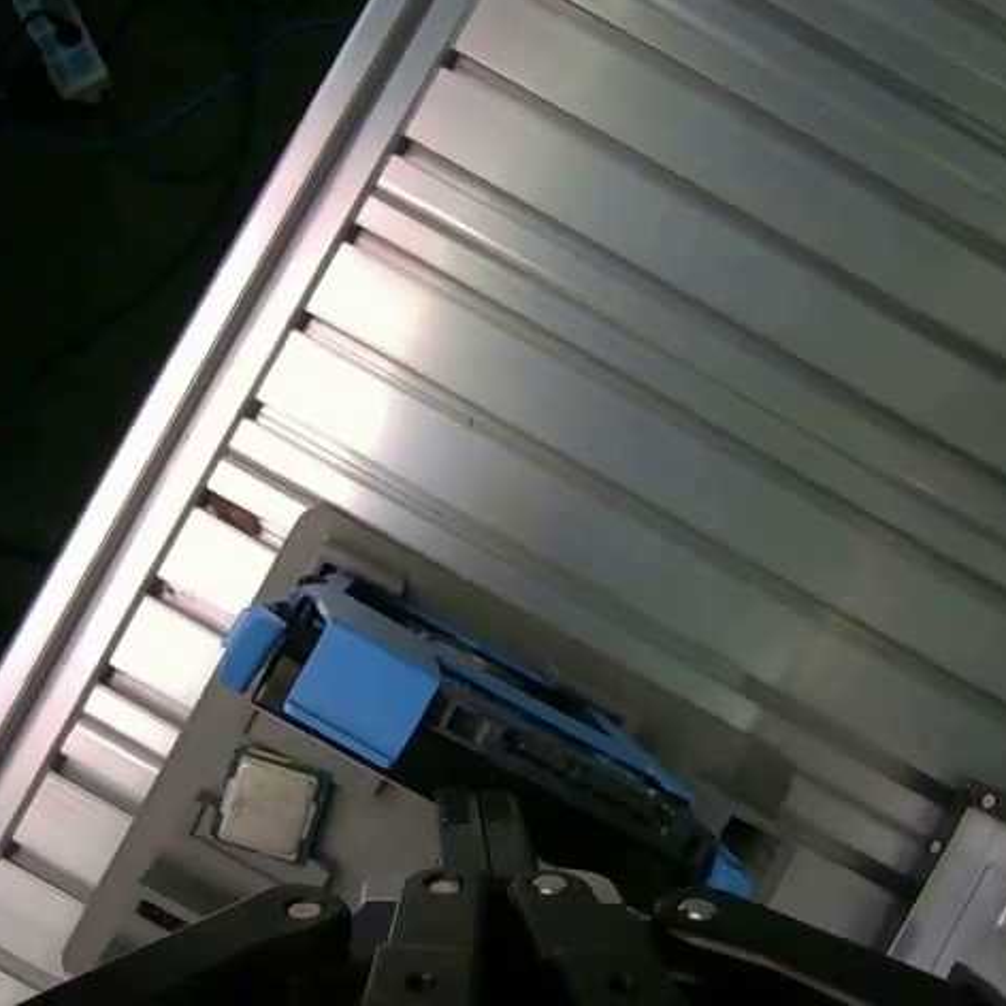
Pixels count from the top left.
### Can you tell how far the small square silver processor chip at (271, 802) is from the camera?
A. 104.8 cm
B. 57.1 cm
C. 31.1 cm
C

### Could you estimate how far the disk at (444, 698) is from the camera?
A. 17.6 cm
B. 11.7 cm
A

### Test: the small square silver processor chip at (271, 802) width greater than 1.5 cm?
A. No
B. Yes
B

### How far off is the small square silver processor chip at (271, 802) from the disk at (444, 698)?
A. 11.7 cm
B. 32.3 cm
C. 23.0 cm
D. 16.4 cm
D

